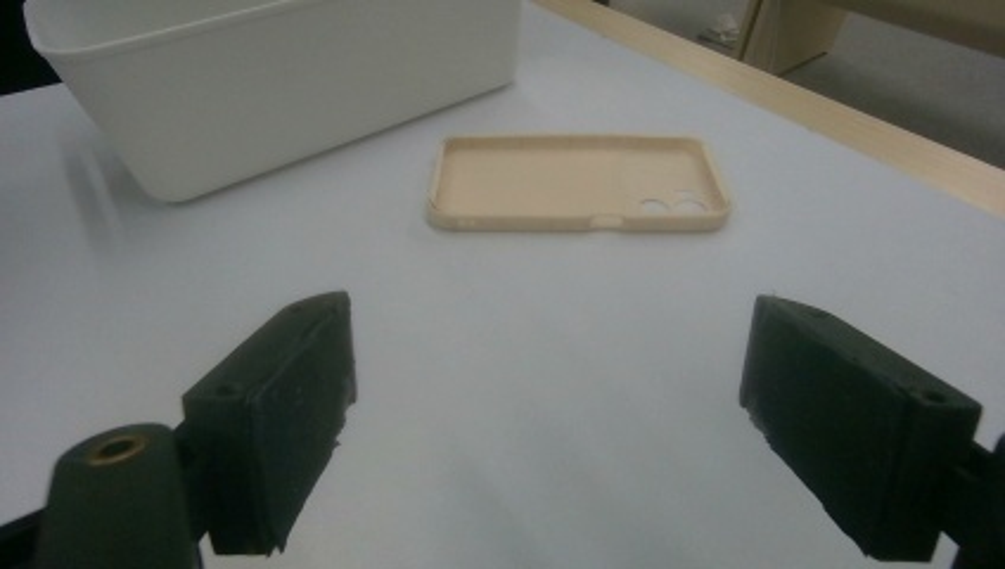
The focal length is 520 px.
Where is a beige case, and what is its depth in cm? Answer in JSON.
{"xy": [581, 183], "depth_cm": 30.5}
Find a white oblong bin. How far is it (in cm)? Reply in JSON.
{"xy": [223, 88], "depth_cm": 27.0}
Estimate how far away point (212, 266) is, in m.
0.267
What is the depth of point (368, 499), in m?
0.186
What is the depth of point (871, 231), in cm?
27.3
